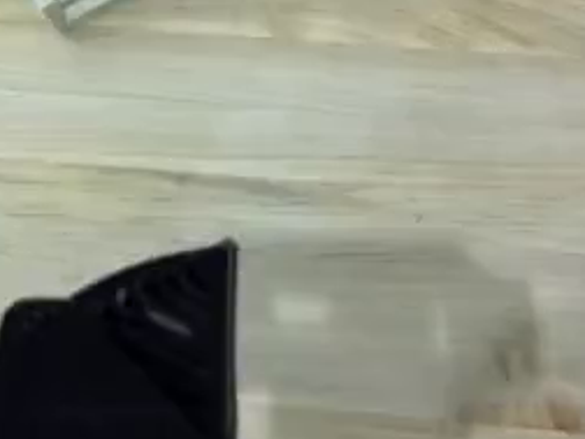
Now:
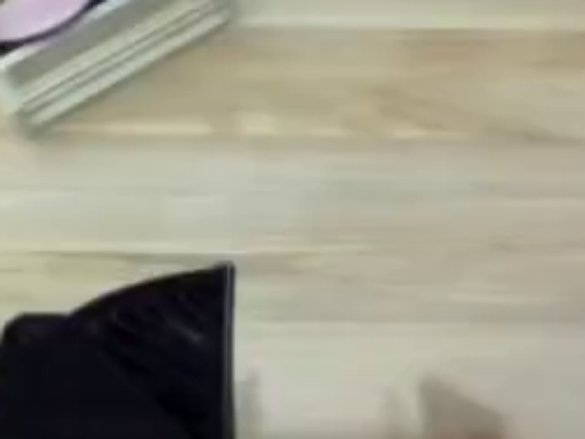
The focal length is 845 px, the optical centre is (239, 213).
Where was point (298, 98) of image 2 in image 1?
[373, 0]
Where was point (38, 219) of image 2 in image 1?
[75, 128]
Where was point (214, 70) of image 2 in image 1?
out of view
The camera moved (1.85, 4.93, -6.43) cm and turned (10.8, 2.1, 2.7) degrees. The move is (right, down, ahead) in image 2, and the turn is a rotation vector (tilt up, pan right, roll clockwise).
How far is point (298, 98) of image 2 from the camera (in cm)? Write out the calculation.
Match in image 1: (373, 0)
Lens distortion: small
Corrected for the turn = (373, 0) rotated by (-10.8, -2.1, -2.7) degrees = (332, 159)
Disparity in y = 159 - 98 = 61 px
Pixels from centre = 159 - 213 = -54 px
Depth = (focal length × move down - pixels from centre × move ahead) / disparity = (845 × 4.93 - (-54) × (-6.43)) / 61 = (4165.85 - 347.22) / 61 = 3818.63 / 61 = 62.6 cm
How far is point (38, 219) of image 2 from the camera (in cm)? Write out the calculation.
Match in image 1: (75, 128)
Lens distortion: small
Corrected for the turn = (75, 128) rotated by (-10.8, -2.1, -2.7) degrees = (43, 296)
Disparity in y = 296 - 219 = 77 px
Pixels from centre = 296 - 213 = 83 px
Depth = (focal length × move down - pixels from centre × move ahead) / disparity = (845 × 4.93 - 83 × (-6.43)) / 77 = (4165.85 - (-533.69)) / 77 = 4699.54 / 77 = 61.0 cm
